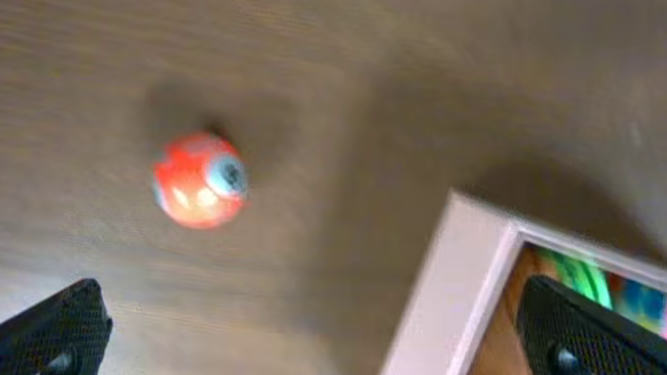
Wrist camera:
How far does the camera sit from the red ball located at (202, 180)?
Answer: 266mm
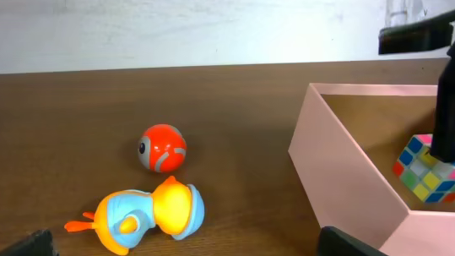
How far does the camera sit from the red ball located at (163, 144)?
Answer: 311mm
